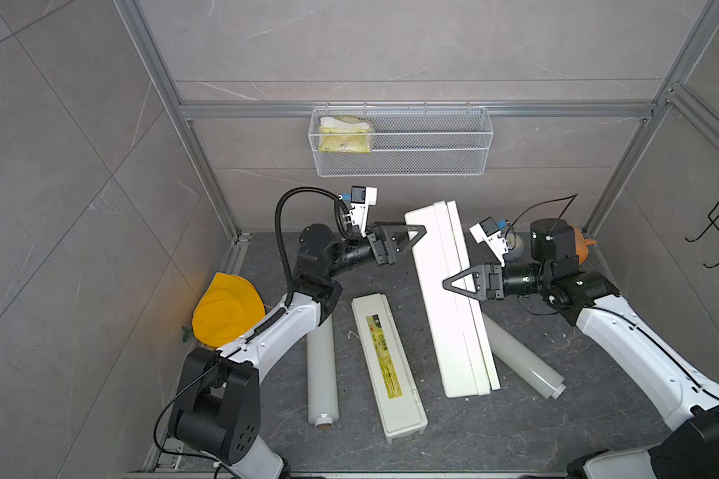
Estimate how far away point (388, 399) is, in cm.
79.3
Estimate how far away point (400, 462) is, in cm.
79.6
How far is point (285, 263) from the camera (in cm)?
63.6
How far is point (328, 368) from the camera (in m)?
0.89
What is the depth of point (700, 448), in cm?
39.9
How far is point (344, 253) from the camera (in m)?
0.67
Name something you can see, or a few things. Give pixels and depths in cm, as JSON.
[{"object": "yellow wipes packet", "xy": [337, 135], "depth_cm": 88.6}, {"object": "closed white wrap dispenser", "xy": [400, 408], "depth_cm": 79.2}]
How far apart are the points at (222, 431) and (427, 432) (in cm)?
50.4
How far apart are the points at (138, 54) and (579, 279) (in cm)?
99.6
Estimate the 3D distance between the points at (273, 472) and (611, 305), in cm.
59.9
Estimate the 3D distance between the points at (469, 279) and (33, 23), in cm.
80.0
